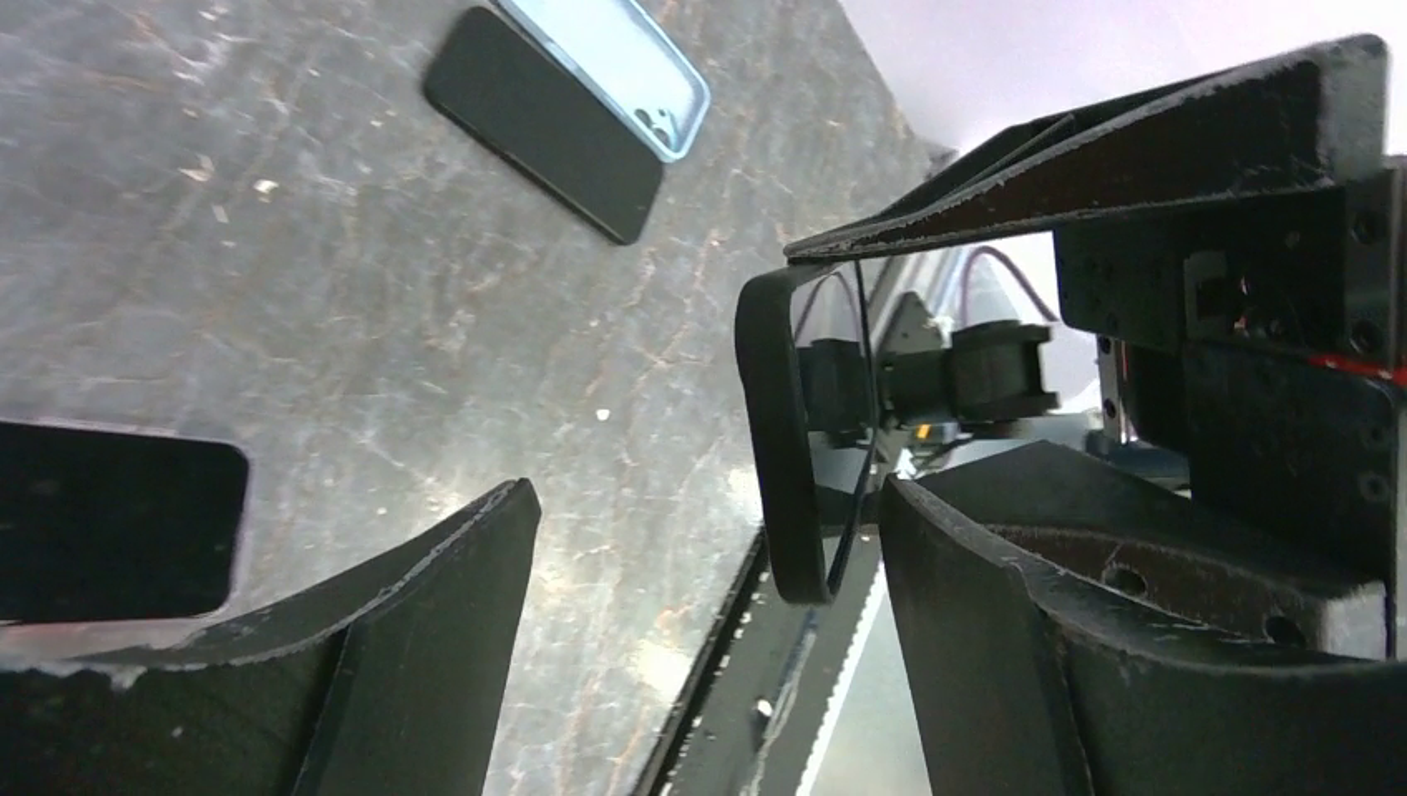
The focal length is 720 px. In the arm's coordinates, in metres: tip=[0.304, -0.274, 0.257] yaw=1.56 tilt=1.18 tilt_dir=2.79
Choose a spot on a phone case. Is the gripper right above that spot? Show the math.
Phone case: at (598, 33)
Where the gripper would land: (371, 511)
Gap right in the image: about 0.107 m
Gap up in the image: about 0.301 m
Image right, in the arm's axes = (cos(yaw), sin(yaw)) = (cos(1.56), sin(1.56)) = (0.011, 1.000)
Image up, in the arm's axes = (-sin(yaw), cos(yaw)) = (-1.000, 0.011)
Move = gap right * image right + gap up * image up = 0.107 * (0.011, 1.000) + 0.301 * (-1.000, 0.011) = (-0.300, 0.110) m
New position = tip + move = (0.304, -0.274) + (-0.300, 0.110) = (0.004, -0.164) m
Length of the move = sqrt((-0.300)^2 + 0.110^2) = 0.320 m
Lined up (within 0.02 m)? 0.320 >= 0.02, so no
